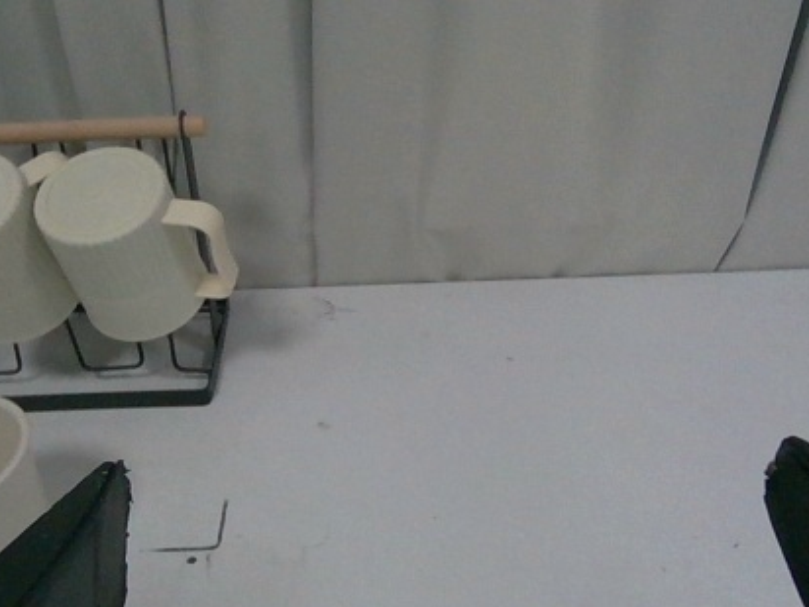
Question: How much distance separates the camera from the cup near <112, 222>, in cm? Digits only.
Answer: 42.6

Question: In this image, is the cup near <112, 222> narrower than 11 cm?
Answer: Yes

